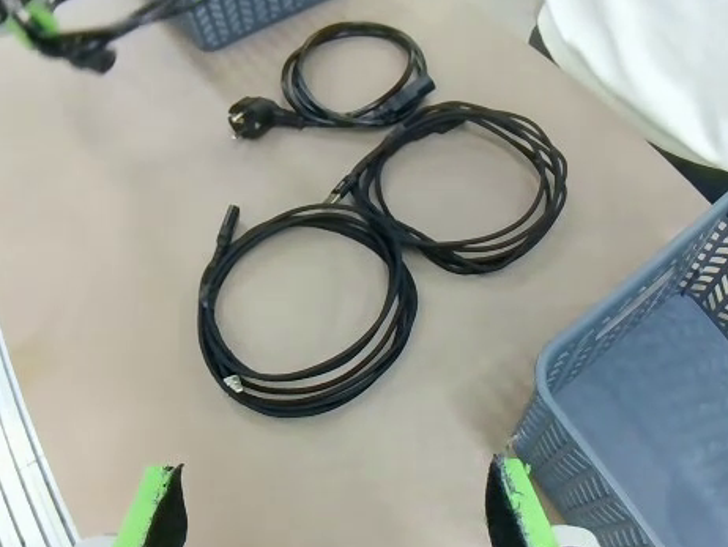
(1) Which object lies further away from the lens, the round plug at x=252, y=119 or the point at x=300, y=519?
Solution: The round plug at x=252, y=119
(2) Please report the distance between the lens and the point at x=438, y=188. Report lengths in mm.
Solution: 481 mm
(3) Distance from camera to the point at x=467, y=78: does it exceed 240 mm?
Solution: Yes
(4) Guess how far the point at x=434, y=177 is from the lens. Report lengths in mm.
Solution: 487 mm
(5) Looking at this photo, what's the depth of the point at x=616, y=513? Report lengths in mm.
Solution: 251 mm
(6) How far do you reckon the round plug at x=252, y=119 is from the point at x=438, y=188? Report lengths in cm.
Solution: 17.9 cm
